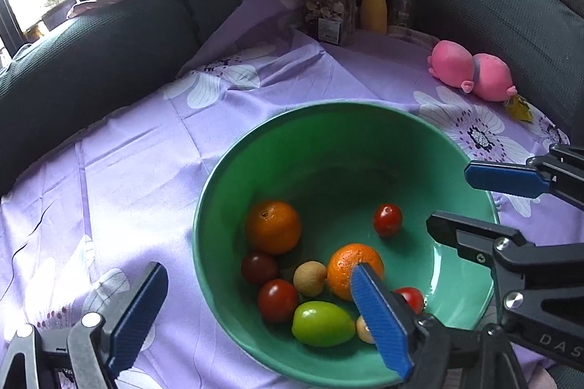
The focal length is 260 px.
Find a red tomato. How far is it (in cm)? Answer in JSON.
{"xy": [277, 301], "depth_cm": 17.4}
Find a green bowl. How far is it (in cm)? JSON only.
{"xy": [334, 160], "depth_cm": 23.5}
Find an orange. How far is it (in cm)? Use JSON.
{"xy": [353, 255], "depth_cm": 17.4}
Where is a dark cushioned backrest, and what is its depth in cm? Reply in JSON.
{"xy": [114, 55], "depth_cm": 38.2}
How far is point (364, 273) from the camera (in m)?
0.102
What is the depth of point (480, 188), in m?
0.125
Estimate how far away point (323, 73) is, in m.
0.355
